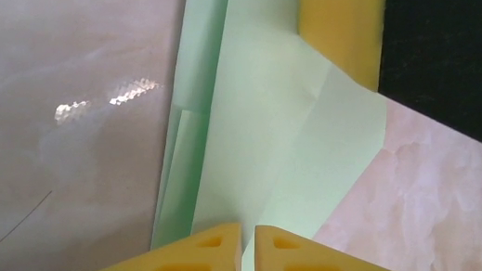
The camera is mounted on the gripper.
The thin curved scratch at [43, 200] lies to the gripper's left.
